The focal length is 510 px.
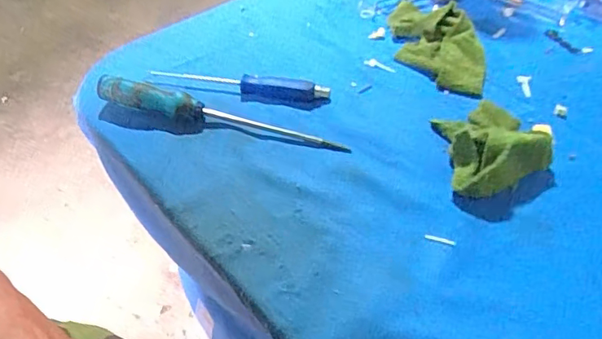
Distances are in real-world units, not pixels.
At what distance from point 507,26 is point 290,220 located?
0.391 m

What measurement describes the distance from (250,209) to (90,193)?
0.956m

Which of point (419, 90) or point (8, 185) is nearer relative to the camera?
point (419, 90)

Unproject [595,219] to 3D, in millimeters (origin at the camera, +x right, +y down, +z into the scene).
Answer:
(234, 42, 440)

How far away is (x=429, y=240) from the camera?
41.2 cm

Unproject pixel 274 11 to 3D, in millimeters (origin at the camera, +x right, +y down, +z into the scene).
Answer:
(-35, -197, 651)

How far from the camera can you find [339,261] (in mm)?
395

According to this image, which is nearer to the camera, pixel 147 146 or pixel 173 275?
pixel 147 146

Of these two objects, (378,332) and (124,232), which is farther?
(124,232)

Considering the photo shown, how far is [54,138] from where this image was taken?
1.383 m

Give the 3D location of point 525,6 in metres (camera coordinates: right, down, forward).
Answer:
(0.266, -0.194, 0.670)

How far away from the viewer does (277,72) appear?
538 millimetres

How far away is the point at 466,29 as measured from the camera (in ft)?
1.900

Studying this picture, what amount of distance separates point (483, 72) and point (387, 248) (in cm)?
24.4

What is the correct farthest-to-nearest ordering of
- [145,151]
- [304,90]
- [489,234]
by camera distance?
1. [304,90]
2. [145,151]
3. [489,234]

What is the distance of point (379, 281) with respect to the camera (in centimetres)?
38.3

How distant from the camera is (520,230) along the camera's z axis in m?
0.429

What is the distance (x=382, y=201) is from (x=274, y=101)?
16.0 centimetres

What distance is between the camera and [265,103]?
0.524 metres

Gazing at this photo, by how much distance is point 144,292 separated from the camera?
1071mm

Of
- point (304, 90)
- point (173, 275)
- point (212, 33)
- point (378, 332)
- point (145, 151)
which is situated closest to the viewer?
point (378, 332)

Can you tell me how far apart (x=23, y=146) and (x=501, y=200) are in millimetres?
1300

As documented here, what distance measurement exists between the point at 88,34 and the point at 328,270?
1553 mm
